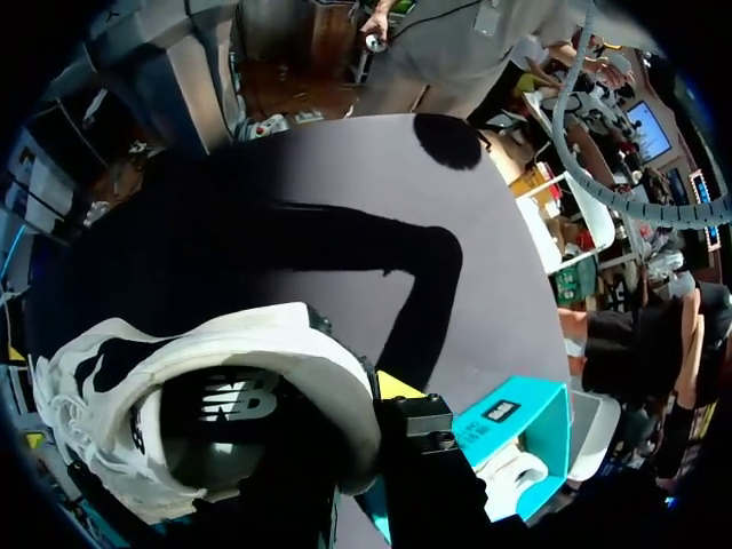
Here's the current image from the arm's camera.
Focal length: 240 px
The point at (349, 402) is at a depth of 7 centimetres.
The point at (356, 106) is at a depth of 74 centimetres.
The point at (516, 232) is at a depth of 49 centimetres.
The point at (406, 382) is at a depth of 37 centimetres.
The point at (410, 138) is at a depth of 48 centimetres.
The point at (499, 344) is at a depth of 42 centimetres.
